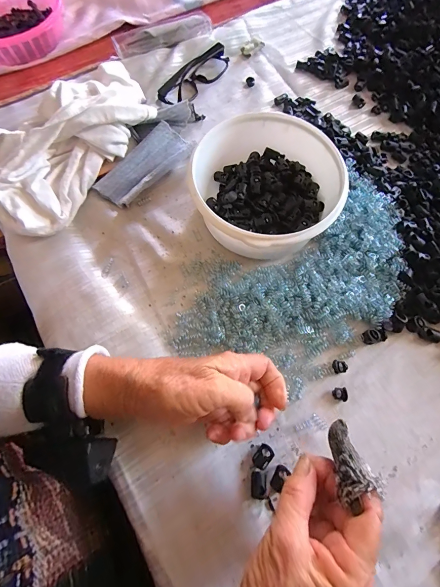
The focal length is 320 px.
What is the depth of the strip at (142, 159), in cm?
39.4
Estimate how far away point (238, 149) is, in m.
0.316
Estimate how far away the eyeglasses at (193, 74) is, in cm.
45.3
